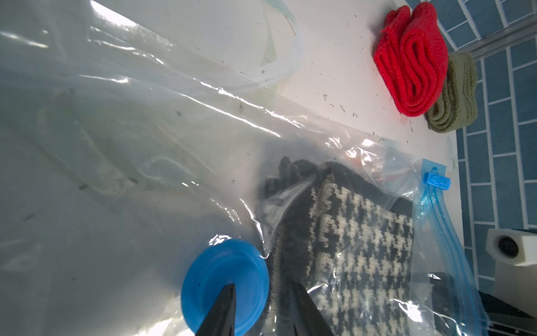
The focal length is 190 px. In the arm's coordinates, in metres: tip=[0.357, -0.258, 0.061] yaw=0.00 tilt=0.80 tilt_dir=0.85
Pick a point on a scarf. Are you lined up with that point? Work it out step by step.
Scarf: pixel (349, 247)
Spot straight below the gripper: (228, 256)
Error right in the picture ≈ 0.087 m
Error up in the picture ≈ 0.001 m
Picture right, in the arm's axes = (cos(yaw), sin(yaw)) = (cos(0.00), sin(0.00)) = (1.000, 0.000)
Picture up, in the arm's axes = (-sin(yaw), cos(yaw)) = (0.000, 1.000)
Move = error right × picture right + error up × picture up = 0.087 × (1.000, 0.000) + 0.001 × (0.000, 1.000) = (0.087, 0.001) m
Target = tip + move = (0.357, -0.258) + (0.087, 0.001) = (0.444, -0.257) m
Distance to move = √(0.087² + 0.001²) = 0.087 m
Lined up (within 0.02 m)? 0.087 ≥ 0.02, so no
